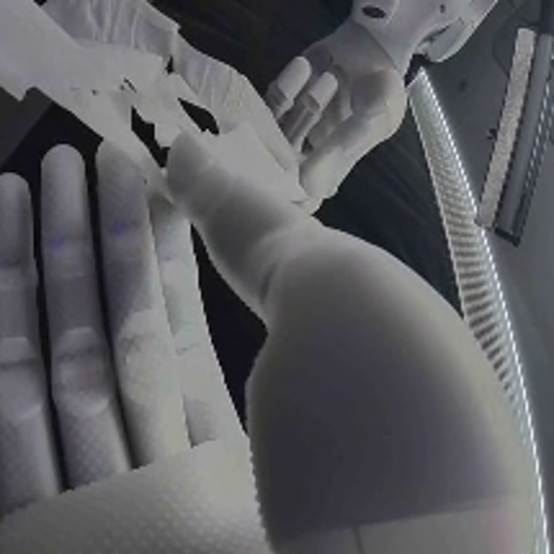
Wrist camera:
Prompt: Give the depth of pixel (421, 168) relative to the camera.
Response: 2.01 m.

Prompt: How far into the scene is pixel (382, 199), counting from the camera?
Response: 1.58 m.

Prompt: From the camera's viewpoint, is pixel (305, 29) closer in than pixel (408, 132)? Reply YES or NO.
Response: YES.

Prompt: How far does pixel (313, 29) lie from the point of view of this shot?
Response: 1.86 m.

